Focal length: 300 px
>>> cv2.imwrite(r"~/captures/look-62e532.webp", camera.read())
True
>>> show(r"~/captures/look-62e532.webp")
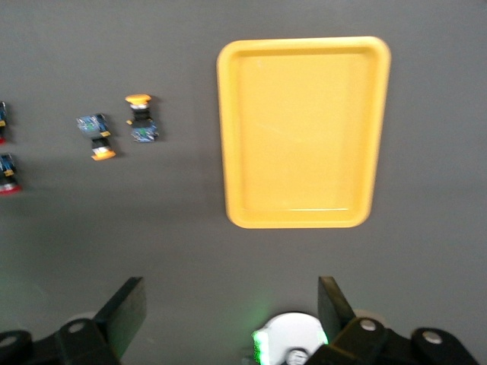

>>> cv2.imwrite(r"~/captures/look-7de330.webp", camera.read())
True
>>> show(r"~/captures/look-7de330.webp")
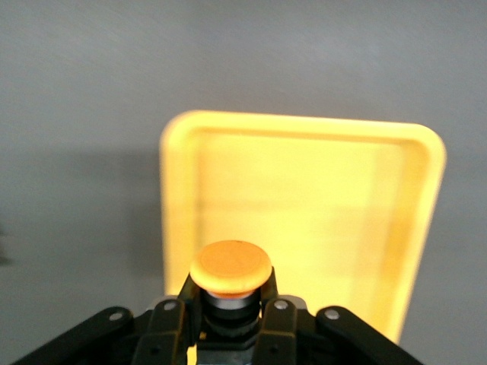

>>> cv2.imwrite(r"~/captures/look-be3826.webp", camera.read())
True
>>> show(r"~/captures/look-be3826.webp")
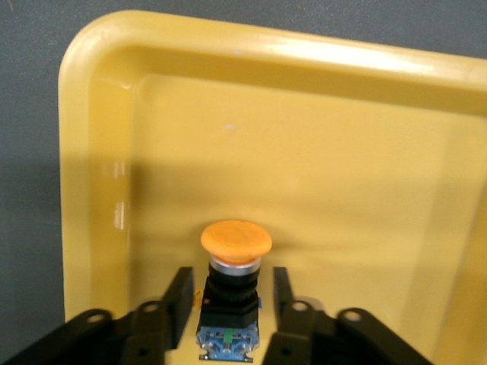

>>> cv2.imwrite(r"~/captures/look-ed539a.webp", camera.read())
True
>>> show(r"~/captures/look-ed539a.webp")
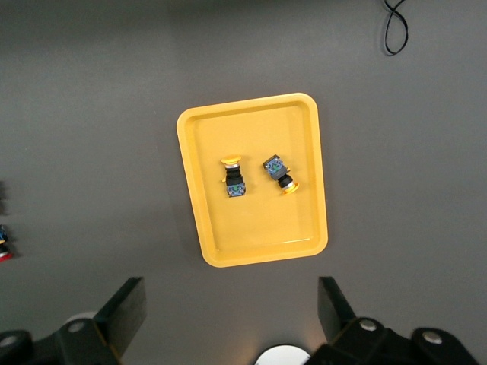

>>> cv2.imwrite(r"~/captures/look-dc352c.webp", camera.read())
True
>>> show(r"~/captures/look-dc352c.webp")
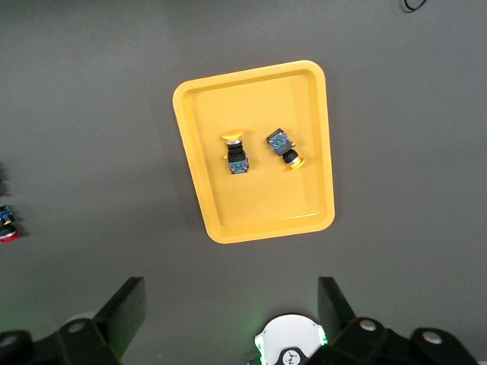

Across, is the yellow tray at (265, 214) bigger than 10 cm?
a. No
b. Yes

b

